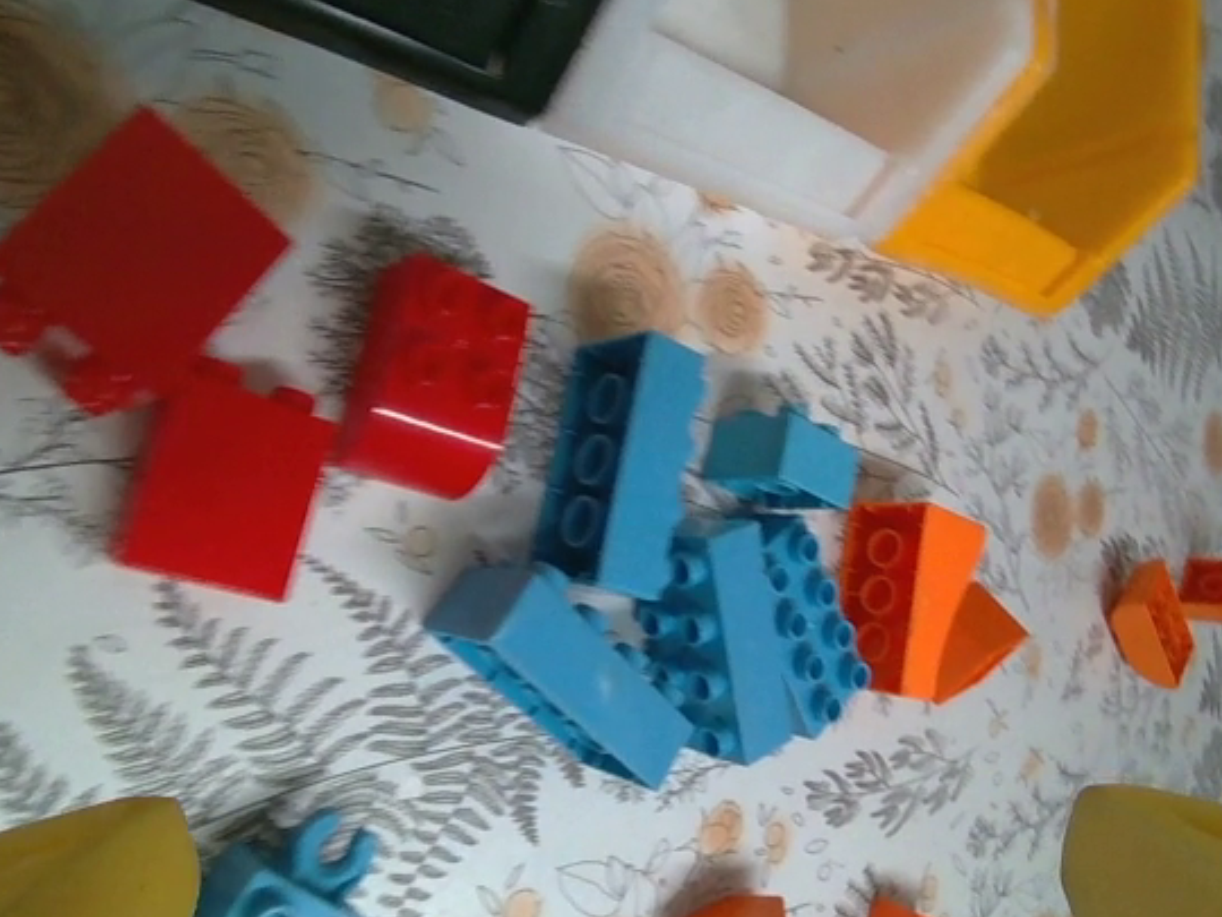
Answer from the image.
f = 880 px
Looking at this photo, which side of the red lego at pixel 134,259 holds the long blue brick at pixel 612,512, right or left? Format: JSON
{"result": "right"}
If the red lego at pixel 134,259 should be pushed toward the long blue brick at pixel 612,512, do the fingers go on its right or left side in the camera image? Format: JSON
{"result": "left"}
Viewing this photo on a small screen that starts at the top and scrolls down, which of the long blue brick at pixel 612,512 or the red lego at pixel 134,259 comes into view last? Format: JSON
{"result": "the long blue brick"}
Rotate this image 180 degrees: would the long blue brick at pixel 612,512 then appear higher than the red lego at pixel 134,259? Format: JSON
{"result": "yes"}
